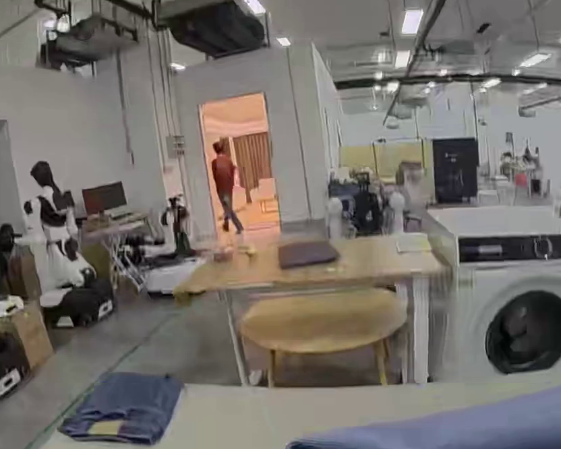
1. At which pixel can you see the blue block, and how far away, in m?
not in the image
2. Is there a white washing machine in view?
yes
